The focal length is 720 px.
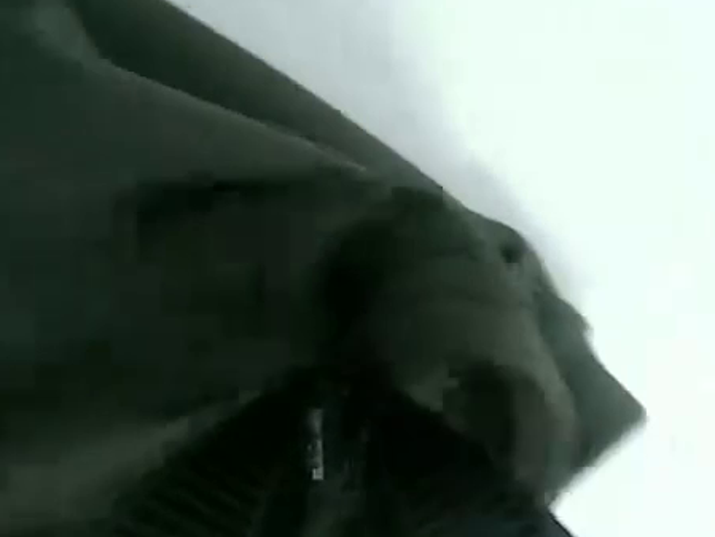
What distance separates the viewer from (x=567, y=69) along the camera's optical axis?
134 mm

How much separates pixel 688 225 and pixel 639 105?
2.7cm

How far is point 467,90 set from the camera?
13.4 centimetres

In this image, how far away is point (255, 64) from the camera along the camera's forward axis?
0.427 ft

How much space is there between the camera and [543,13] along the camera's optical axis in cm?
13.1

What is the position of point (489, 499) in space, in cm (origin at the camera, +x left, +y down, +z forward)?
(-1.7, 3.0, 9.4)

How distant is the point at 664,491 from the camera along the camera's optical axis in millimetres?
164

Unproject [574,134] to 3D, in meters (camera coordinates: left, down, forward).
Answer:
(-0.041, -0.025, 0.138)

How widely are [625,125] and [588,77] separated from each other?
0.039 feet

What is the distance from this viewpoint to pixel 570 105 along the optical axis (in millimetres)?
136

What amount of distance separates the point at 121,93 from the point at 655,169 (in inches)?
3.94

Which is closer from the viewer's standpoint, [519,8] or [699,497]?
[519,8]

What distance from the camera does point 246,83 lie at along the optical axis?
130 millimetres

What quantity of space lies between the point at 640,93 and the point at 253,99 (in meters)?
0.072

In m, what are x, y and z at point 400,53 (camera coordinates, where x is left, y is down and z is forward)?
(-0.008, -0.039, 0.132)

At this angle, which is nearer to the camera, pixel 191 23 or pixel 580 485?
pixel 191 23

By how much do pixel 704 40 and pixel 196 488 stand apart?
0.117 metres

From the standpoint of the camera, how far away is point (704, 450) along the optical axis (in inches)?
6.34

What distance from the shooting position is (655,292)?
14.8cm

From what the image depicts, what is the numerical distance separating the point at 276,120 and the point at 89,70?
32 millimetres
